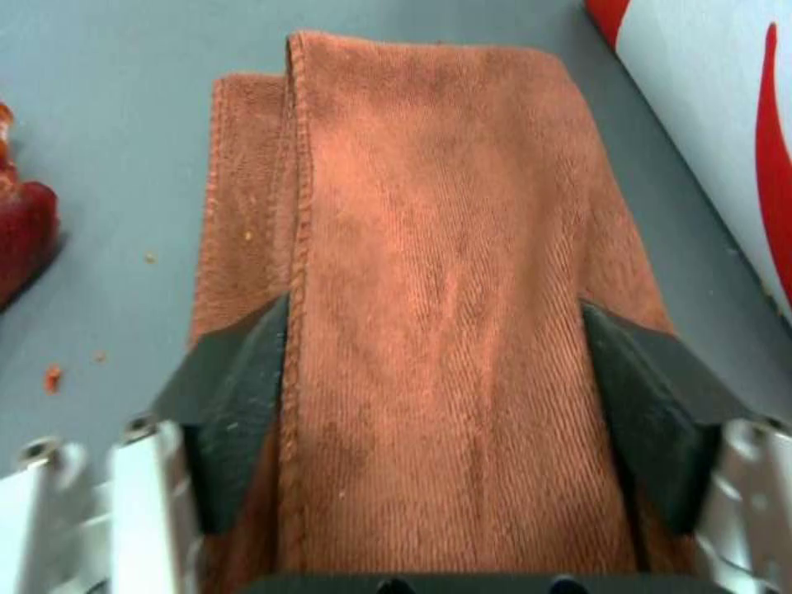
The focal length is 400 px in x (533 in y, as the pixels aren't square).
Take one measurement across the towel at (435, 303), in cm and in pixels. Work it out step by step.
Real size ≈ 15.2 cm
Edges: (194, 314), (658, 293)
Apparent size = sqrt((658 - 194)^2 + (314 - 293)^2) = 464 px
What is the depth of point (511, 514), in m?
0.104
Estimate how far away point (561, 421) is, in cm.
11.1
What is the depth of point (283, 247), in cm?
13.5
